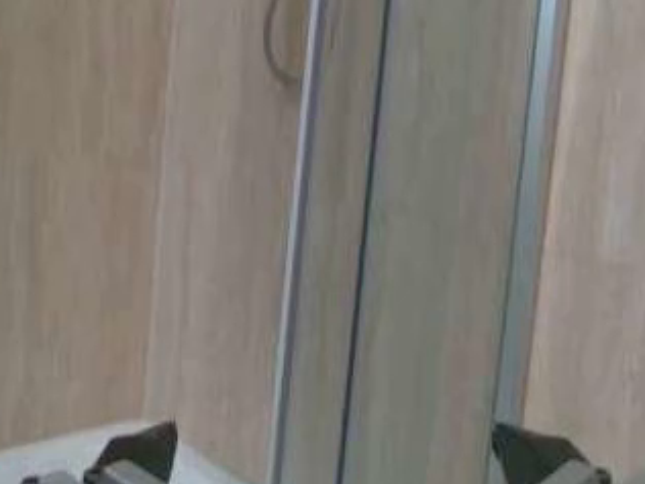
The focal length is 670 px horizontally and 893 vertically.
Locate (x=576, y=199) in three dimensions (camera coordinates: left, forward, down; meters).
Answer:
(-0.355, 0.941, -0.047)

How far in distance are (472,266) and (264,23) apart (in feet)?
1.885

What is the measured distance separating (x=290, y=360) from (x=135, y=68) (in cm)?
93.7

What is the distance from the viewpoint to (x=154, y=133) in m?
1.504

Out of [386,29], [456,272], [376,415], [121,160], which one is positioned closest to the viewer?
[386,29]

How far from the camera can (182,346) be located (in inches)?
57.61

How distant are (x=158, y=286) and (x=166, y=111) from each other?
0.992 ft

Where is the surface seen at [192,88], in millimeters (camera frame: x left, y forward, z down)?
(286, 1450, -255)

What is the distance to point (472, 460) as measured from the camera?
1.033 meters

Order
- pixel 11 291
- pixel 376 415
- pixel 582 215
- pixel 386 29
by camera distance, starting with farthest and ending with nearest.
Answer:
pixel 11 291, pixel 582 215, pixel 376 415, pixel 386 29

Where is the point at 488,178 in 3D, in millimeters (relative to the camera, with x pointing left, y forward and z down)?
(-252, 1018, -74)

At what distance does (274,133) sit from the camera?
4.273 feet

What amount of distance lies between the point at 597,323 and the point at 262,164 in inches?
26.23

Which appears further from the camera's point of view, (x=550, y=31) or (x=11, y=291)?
(x=11, y=291)

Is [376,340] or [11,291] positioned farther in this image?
[11,291]

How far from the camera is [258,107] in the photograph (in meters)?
1.331

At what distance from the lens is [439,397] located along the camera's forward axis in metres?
1.019

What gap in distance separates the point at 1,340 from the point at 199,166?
476 millimetres

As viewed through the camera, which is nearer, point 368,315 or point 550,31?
point 368,315

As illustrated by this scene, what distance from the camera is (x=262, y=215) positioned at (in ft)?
4.328

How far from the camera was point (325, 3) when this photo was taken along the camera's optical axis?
2.166 feet

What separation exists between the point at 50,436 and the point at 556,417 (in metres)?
1.014

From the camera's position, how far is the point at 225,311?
1.382 meters
